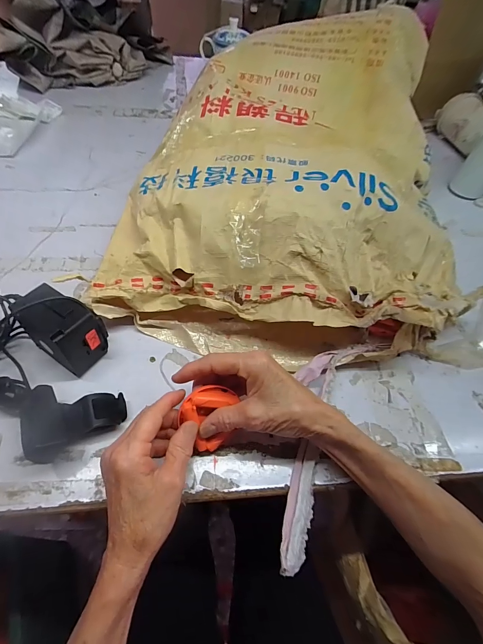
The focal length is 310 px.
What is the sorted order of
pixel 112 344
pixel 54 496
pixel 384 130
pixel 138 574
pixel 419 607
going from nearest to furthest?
pixel 138 574 → pixel 54 496 → pixel 112 344 → pixel 384 130 → pixel 419 607

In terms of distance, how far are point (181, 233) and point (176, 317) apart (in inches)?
4.02

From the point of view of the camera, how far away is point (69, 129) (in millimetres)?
667

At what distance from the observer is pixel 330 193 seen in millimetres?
356

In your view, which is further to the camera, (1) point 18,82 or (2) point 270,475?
(1) point 18,82

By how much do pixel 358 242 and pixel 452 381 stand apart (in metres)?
0.207

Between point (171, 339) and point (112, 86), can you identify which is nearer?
point (171, 339)

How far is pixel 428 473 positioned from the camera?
1.055 ft

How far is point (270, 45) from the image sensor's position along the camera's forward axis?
1.779 ft

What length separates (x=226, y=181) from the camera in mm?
367

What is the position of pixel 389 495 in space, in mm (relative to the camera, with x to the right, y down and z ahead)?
(127, 151, 272)

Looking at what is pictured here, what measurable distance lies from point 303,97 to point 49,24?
695mm

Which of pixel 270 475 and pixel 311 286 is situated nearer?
pixel 270 475

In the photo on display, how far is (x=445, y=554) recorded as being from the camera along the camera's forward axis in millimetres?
259

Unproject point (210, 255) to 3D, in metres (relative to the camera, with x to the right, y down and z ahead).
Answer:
(-0.036, -0.073, 0.349)

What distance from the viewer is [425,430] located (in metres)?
0.347

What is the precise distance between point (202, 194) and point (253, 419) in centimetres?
25.5

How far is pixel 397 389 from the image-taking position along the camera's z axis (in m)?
0.378

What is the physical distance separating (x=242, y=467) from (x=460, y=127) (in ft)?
2.944

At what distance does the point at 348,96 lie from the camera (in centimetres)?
52.3

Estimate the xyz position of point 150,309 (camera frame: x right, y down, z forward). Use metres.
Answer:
(-0.111, -0.014, 0.368)

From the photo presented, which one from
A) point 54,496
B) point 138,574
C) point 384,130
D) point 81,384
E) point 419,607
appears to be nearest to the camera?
point 138,574

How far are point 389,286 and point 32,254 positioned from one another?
479 mm
